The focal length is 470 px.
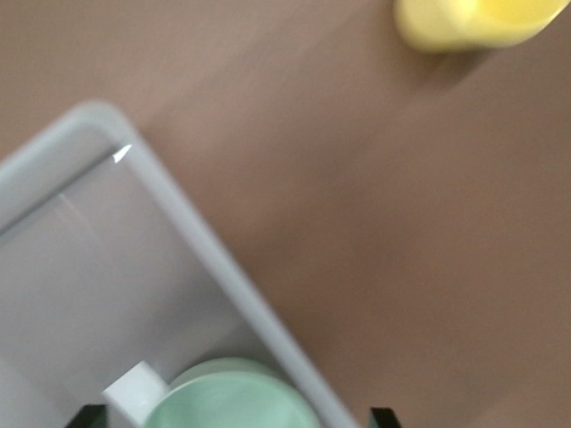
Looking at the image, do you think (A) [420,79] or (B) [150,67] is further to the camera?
(A) [420,79]

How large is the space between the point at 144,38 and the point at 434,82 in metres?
0.191

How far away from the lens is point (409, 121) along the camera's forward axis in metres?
0.327

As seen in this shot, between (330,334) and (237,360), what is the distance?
6.9 centimetres

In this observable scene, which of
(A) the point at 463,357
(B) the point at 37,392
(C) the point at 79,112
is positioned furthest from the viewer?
(A) the point at 463,357

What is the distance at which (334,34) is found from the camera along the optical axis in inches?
12.23

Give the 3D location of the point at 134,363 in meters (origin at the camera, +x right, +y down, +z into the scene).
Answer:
(-0.105, 0.105, 0.321)

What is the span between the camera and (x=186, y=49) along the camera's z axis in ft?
0.975

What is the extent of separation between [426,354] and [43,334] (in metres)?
0.276

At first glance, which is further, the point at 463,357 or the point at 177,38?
the point at 463,357

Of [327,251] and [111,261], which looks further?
[327,251]

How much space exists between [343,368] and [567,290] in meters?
0.185

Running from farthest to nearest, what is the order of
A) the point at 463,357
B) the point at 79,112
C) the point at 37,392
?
the point at 463,357 > the point at 37,392 > the point at 79,112

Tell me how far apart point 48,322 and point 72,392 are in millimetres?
53

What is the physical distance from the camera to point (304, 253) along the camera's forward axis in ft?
1.079

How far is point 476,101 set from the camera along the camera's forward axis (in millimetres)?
332

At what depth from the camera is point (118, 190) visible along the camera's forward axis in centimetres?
30.2

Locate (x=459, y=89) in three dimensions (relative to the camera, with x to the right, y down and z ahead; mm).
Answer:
(118, -84, 329)

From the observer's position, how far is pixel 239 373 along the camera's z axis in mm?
306

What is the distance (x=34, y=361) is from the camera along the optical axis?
310 millimetres

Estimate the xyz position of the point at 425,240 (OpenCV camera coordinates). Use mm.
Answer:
(100, 20, 342)

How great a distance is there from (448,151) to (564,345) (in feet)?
0.615

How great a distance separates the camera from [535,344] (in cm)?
37.0
